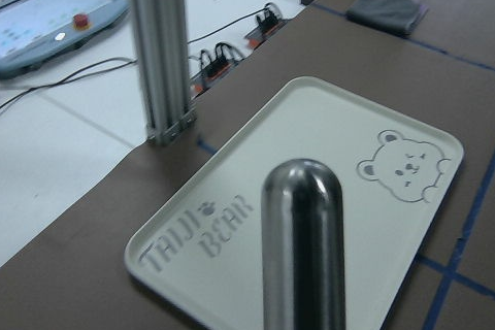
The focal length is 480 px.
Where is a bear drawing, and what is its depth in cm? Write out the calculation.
Pixel: (407, 166)
Edge pixels: (374, 154), (438, 181)
Apparent size = √((438 - 374)² + (181 - 154)²) = 69 px
True size ≈ 8.5 cm
Depth = focal length · true size / apparent size = 480 · 8.5 / 69 = 59.1 cm
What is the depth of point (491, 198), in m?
0.59
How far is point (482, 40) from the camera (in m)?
0.84
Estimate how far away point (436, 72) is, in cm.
77.1
